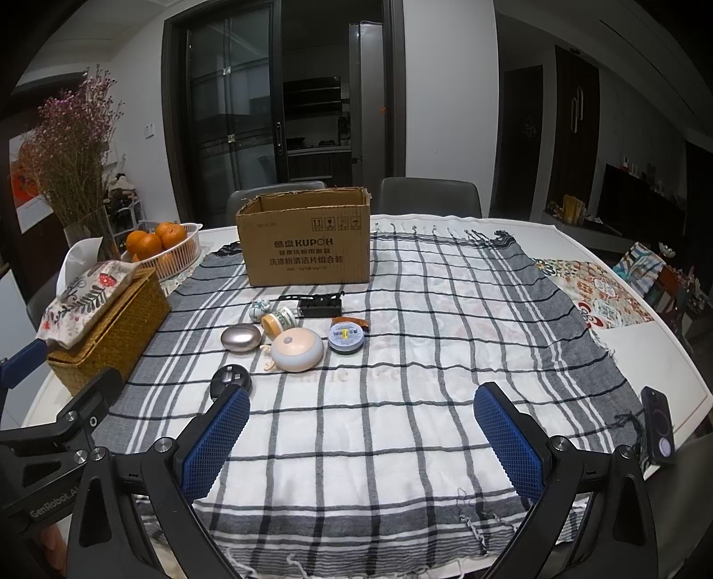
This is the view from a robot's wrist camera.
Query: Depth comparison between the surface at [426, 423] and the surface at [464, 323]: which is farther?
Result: the surface at [464, 323]
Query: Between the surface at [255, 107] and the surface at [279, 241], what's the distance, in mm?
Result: 1494 mm
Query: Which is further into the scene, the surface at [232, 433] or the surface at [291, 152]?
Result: the surface at [291, 152]
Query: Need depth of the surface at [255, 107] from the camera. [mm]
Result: 1282 mm
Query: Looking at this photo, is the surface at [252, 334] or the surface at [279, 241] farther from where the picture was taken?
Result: the surface at [279, 241]
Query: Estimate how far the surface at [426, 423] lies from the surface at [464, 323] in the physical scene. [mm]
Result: 189 mm
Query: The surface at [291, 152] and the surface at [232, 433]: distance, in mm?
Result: 3612 mm
